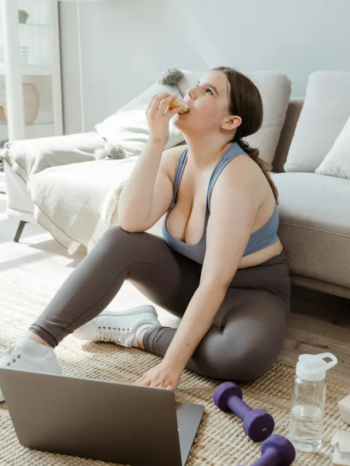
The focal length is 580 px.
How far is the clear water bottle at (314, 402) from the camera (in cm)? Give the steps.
Edge pixels: (319, 354), (300, 451)
Real span ≈ 21.1 cm
Span in pixels = √((319 − 300)² + (451 − 354)²) = 99 px
Depth = focal length × real span ÷ span in pixels = 580 × 21.1 ÷ 99 = 123.6 cm
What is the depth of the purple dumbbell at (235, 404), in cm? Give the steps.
Edge pixels: (218, 386), (269, 435)
Real span ≈ 15.7 cm
Span in pixels = √((269 − 218)² + (435 − 386)²) = 71 px
Depth = focal length × real span ÷ span in pixels = 580 × 15.7 ÷ 71 = 128.3 cm
